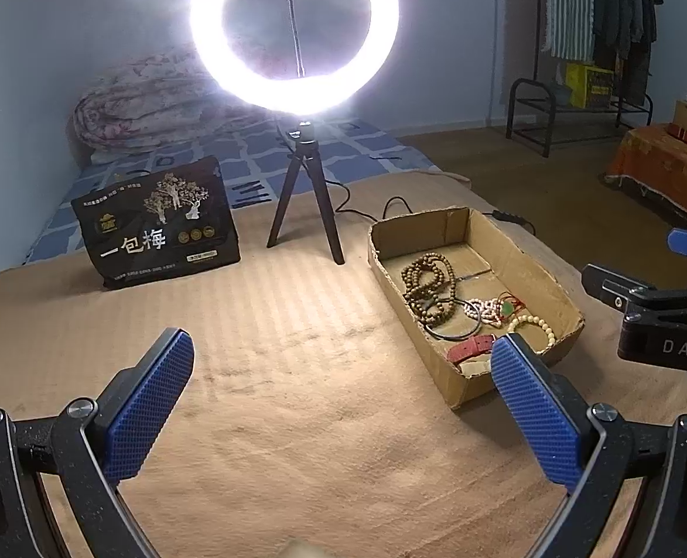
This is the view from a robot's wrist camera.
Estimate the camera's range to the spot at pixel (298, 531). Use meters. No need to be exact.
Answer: 0.25 m
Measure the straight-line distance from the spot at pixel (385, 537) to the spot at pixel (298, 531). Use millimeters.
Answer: 70 mm
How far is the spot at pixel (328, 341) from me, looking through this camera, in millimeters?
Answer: 411 mm
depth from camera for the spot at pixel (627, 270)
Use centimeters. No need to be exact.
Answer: 94 cm
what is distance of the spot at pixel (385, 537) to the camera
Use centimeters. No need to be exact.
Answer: 24 cm
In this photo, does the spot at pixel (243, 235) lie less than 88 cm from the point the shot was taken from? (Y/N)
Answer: Y
